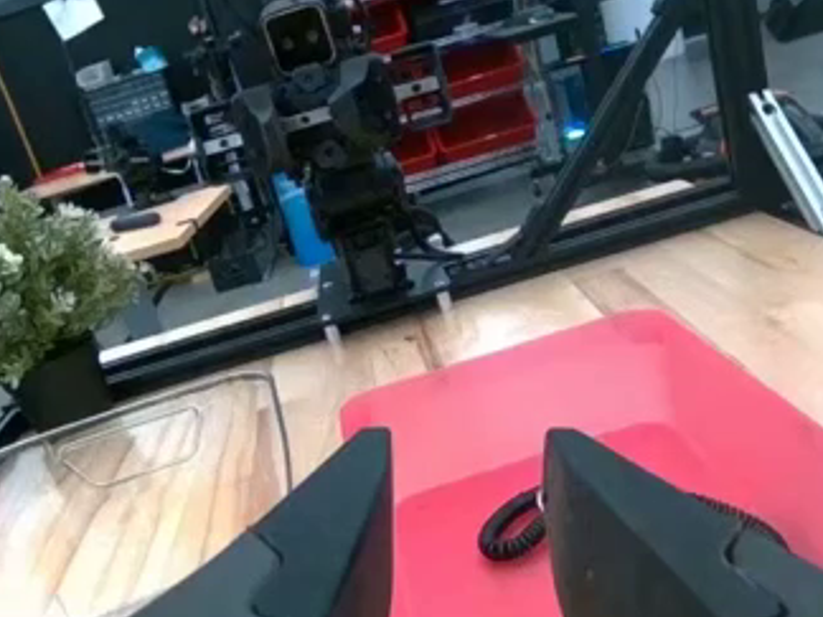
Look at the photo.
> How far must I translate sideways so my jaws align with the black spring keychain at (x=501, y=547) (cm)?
4.0 centimeters right
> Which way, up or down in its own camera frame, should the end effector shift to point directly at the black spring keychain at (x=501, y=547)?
Down
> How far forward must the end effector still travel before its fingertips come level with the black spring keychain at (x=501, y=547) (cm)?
25.0 centimeters
